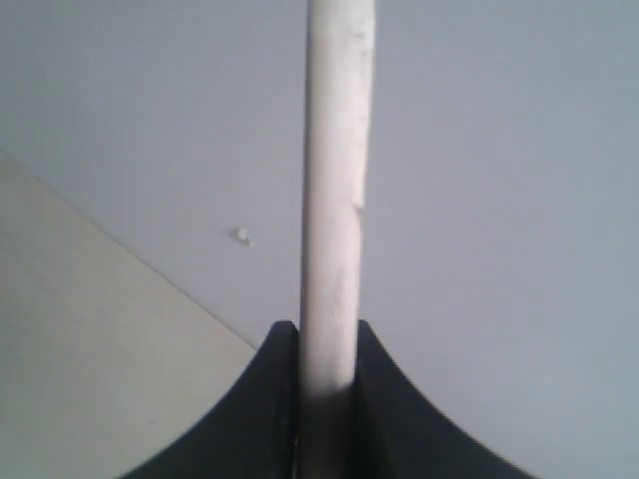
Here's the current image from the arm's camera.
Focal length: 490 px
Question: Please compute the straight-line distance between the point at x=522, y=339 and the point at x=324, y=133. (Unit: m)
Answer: 0.285 m

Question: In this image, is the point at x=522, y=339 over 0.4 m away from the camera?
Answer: no

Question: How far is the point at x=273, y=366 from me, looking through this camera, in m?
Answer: 0.093 m

